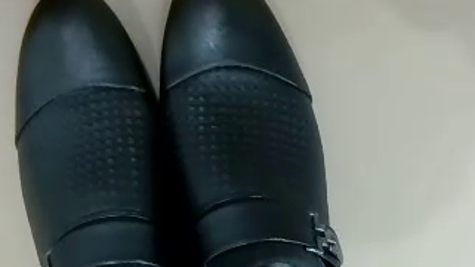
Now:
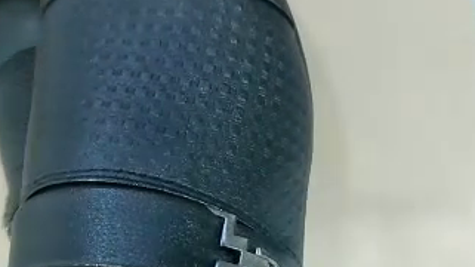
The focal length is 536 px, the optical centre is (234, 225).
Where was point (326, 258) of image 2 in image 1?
out of view
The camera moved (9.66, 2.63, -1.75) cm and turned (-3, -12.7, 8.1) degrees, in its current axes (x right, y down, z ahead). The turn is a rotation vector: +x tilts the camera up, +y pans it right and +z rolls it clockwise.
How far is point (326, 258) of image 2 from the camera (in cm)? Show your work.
In image 1: out of view, so can't triangulate
Depth by eye ≈ 35.7 cm
